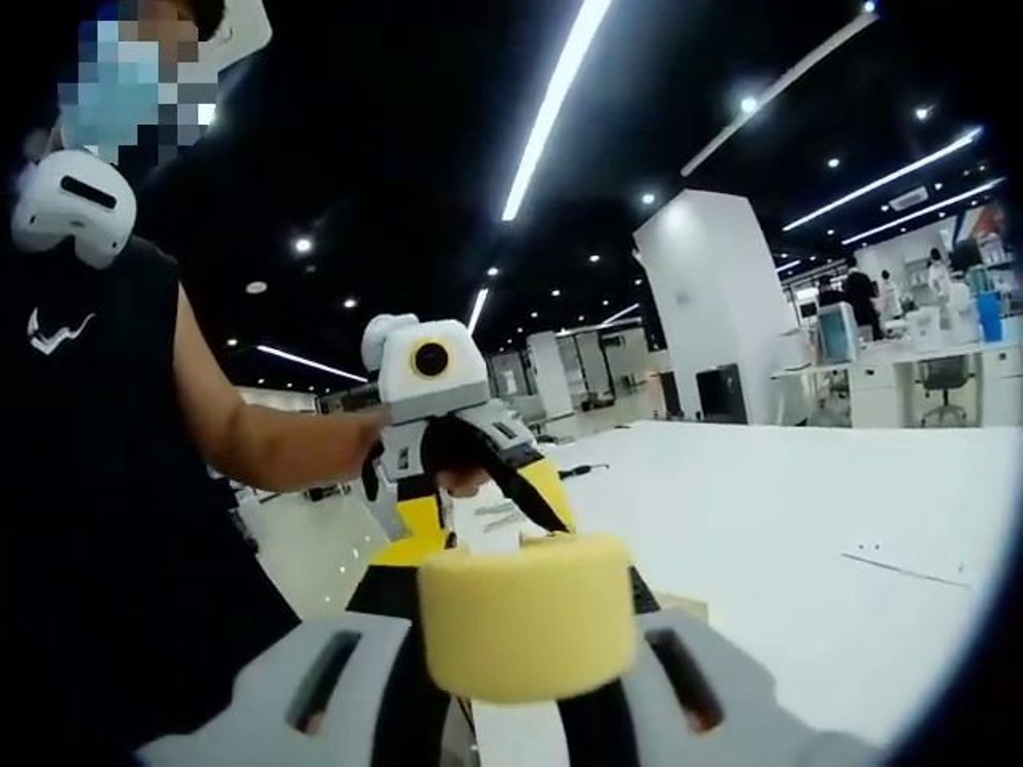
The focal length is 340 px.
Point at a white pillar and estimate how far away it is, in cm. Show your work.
Pixel: (545, 358)
Endpoints: (540, 335), (559, 415)
Apparent size = sqrt((559 - 540)^2 + (415 - 335)^2) = 82 px
Physical size: about 136.1 cm
Depth = focal length * physical size / apparent size = 340 * 136.1 / 82 = 564.3 cm
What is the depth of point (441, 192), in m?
2.406
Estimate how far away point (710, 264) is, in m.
2.475
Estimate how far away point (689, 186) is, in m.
2.578
